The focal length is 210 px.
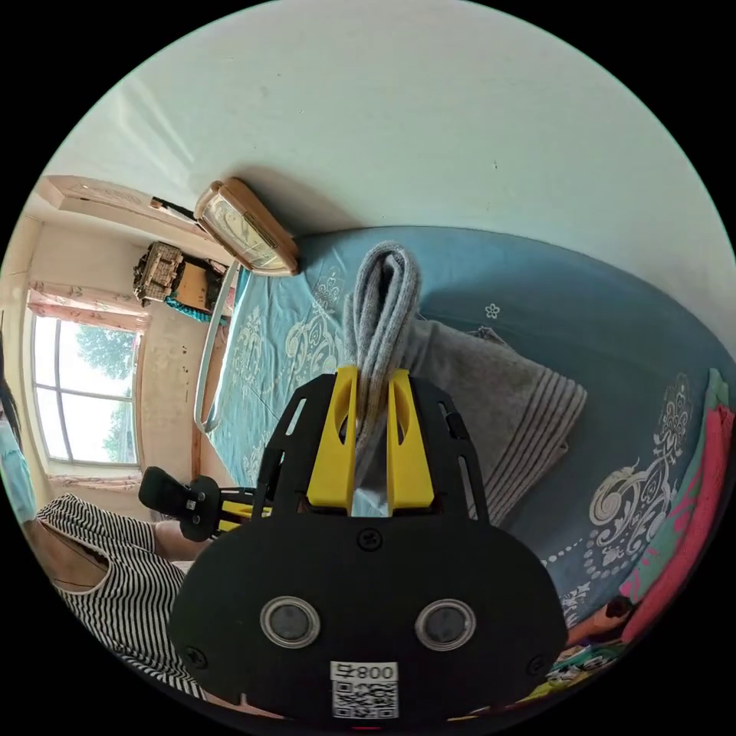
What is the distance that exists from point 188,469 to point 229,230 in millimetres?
4936

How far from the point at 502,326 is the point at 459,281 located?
12.7cm

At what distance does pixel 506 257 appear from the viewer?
0.335 meters

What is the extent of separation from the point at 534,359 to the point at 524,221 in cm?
27.0

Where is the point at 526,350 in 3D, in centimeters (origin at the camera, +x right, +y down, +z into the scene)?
(26.9, -4.1, 31.2)

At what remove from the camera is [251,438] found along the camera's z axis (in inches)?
31.80

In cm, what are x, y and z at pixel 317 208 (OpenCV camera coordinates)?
(-15.7, -49.2, 51.4)

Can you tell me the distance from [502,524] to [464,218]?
0.631 m

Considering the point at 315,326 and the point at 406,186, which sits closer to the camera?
the point at 406,186

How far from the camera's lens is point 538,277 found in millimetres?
299

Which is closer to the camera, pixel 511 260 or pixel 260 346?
pixel 511 260

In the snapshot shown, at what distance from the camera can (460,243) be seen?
1.278ft

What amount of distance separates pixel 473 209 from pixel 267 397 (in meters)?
0.838

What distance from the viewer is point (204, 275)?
6.517 feet

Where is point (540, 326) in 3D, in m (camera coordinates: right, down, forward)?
(0.296, -0.084, 0.299)

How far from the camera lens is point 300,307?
674 millimetres

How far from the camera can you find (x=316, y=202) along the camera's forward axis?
488mm

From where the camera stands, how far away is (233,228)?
0.610 metres

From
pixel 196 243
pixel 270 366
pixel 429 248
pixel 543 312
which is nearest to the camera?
pixel 543 312

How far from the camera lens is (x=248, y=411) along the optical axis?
83.2 centimetres

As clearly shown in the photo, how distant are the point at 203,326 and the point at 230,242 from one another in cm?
307.3

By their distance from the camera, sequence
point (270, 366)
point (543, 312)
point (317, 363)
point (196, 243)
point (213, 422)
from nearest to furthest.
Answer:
1. point (543, 312)
2. point (317, 363)
3. point (270, 366)
4. point (213, 422)
5. point (196, 243)

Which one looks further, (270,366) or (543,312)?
(270,366)
